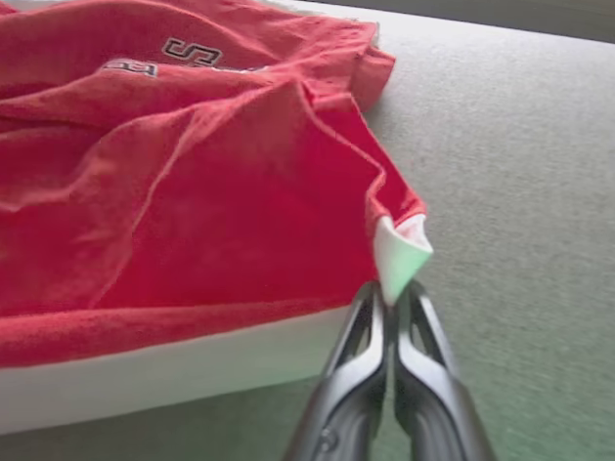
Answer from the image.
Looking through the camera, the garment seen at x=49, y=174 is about 19.0cm away.
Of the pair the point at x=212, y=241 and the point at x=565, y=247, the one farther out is the point at x=565, y=247.
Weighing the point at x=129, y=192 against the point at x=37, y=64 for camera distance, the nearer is the point at x=129, y=192.
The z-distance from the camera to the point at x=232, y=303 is 15.1cm.
